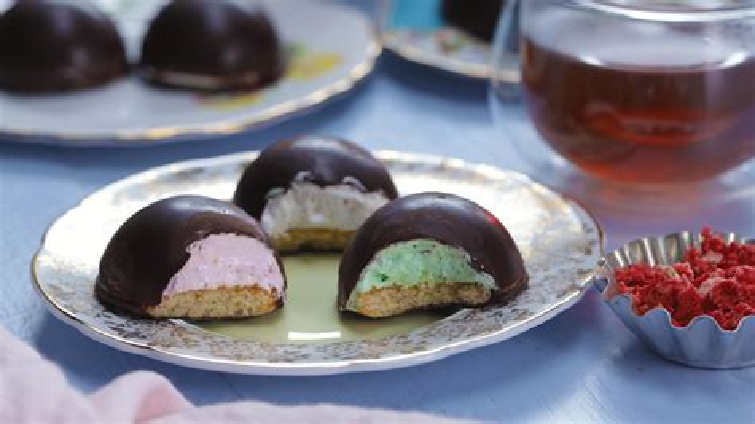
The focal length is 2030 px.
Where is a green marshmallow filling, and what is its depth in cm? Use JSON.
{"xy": [418, 268], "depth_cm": 66.7}
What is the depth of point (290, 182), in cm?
71.7
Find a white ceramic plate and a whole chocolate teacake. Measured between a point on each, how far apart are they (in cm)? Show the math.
White ceramic plate: pixel (320, 348), depth ≈ 64.0 cm
Whole chocolate teacake: pixel (429, 259), depth ≈ 66.8 cm
Offset in the image plane ≈ 4.4 cm
Depth offset = 66.8 - 64.0 = 2.8 cm
Distance = √(offset in the image plane² + depth offset²) = √(4.4² + 2.8²) = 5.2 cm
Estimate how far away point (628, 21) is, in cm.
73.3
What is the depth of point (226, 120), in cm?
85.6
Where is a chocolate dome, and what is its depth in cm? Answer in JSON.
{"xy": [442, 230], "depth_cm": 66.5}
